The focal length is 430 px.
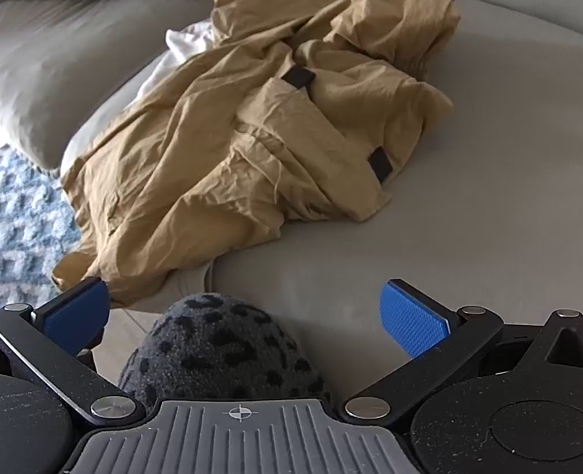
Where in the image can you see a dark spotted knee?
(219, 353)

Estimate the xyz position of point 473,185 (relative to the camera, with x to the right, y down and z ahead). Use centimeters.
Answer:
(16.5, -4.4, 36.7)

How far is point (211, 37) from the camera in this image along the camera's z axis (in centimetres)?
51.3

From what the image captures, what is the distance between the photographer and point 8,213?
102.6 cm

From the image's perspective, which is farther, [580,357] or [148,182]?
[148,182]

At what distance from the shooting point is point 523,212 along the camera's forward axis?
1.120ft

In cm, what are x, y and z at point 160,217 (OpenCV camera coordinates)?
(-11.1, -1.6, 36.0)

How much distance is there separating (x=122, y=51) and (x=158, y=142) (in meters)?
0.354

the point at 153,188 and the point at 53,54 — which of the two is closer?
the point at 153,188

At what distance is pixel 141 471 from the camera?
4.7cm

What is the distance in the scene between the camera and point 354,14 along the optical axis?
41.3 centimetres

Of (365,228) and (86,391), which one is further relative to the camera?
(365,228)

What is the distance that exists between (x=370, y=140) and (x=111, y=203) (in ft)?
0.825

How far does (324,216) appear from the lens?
0.371 meters

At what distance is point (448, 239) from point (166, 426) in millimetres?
320

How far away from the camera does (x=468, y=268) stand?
0.323 metres

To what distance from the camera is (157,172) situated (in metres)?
0.366

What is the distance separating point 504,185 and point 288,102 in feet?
0.684
